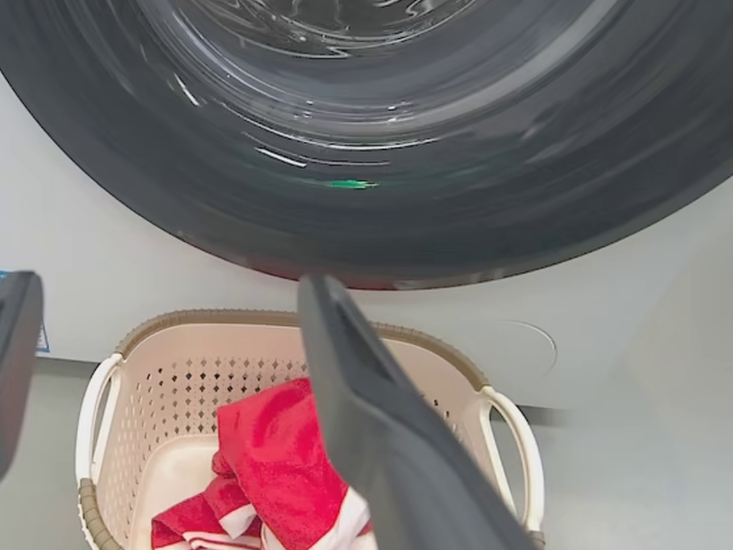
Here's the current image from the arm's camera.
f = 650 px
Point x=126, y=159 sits 40 centimetres from the camera.
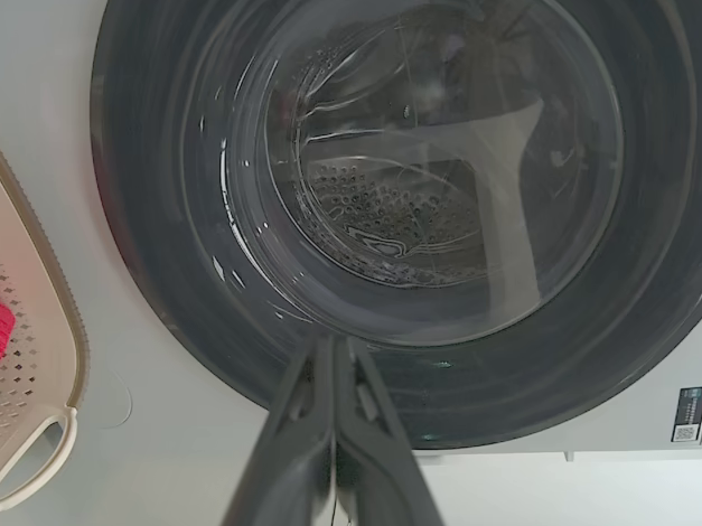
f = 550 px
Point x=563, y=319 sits 41 centimetres from the camera.
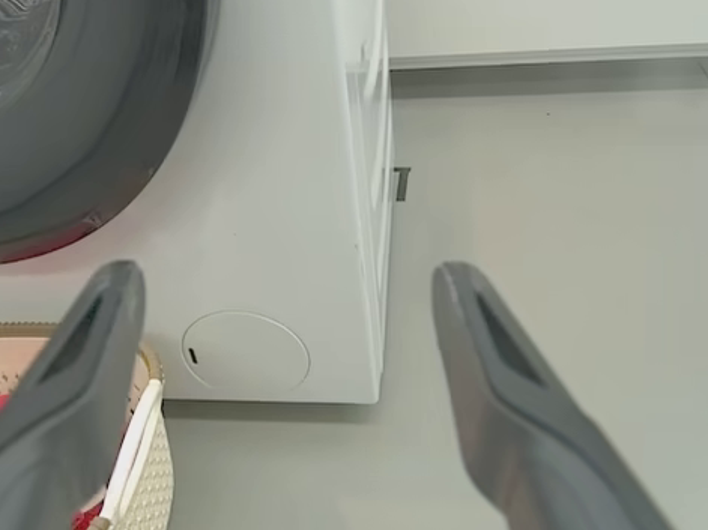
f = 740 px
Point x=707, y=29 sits 105 centimetres from the camera.
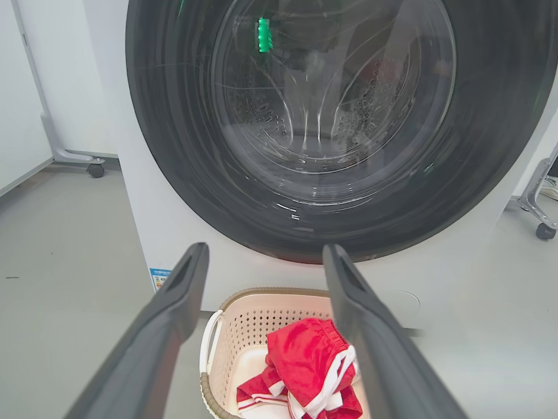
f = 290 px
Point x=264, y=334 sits 54 centimetres from the camera.
